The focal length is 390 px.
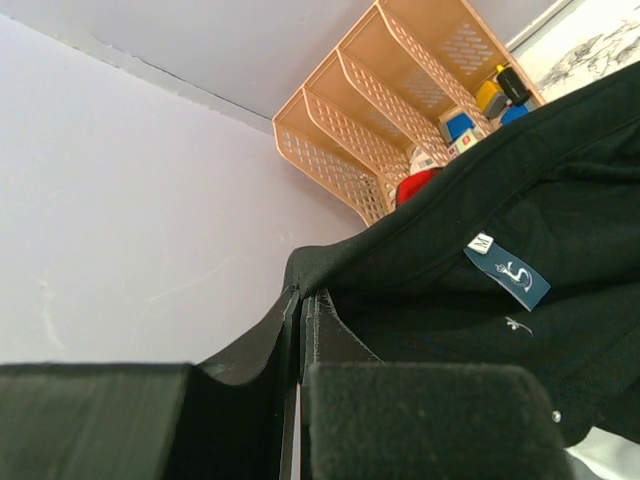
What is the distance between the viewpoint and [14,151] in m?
0.404

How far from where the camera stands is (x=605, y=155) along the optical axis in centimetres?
20.5

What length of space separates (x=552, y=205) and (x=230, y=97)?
0.593 metres

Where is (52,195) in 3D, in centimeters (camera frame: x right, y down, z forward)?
(-28.2, -5.2, 40.3)

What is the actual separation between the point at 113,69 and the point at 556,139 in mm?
596

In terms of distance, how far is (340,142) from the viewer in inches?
23.90

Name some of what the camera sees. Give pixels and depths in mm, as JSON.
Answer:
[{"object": "blue size label", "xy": [505, 275], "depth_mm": 195}]

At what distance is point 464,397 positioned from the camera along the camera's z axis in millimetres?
32

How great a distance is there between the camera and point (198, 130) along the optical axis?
0.607m

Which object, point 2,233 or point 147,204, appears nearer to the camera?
point 2,233

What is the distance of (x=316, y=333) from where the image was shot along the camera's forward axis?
95 mm

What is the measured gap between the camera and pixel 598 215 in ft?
0.672

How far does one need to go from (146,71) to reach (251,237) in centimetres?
30.7

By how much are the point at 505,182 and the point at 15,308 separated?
0.388m

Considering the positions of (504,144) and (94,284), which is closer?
(504,144)

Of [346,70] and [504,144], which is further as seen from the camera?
[346,70]

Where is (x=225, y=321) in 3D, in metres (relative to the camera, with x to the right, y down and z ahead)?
(-0.114, 0.088, 0.455)

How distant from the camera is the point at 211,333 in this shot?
1.429 feet
